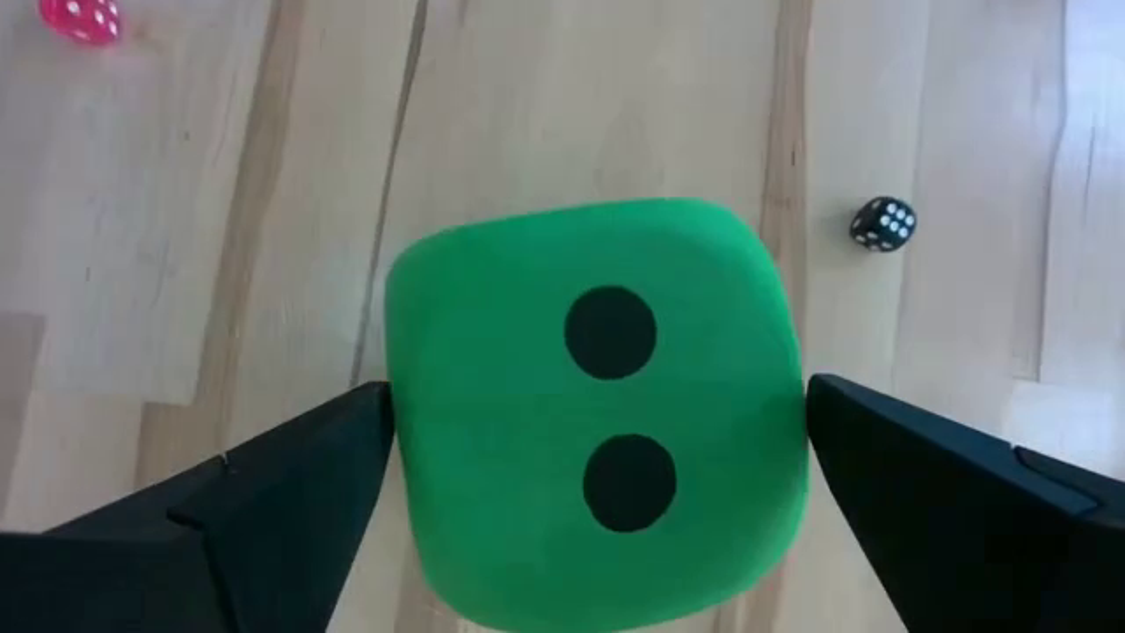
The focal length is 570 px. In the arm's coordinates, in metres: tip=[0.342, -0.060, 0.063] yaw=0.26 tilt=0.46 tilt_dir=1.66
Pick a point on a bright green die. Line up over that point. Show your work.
Bright green die: at (598, 414)
Going straight down, the gripper lands at: (615, 411)
Gap right in the picture ≈ -0.004 m
Gap up in the picture ≈ 0.000 m
Picture right, in the arm's axes = (cos(yaw), sin(yaw)) = (cos(0.26), sin(0.26)) = (0.966, 0.257)
Picture up, in the arm's axes = (-sin(yaw), cos(yaw)) = (-0.257, 0.966)
Move = gap right × picture right + gap up × picture up = -0.004 × (0.966, 0.257) + 0.000 × (-0.257, 0.966) = (-0.004, -0.001) m
Goal = tip + move = (0.342, -0.060) + (-0.004, -0.001) = (0.338, -0.061) m
Length of the move = √((-0.004)² + (-0.001)²) = 0.004 m
Lined up already (within 0.02 m)? 0.004 < 0.02, so yes
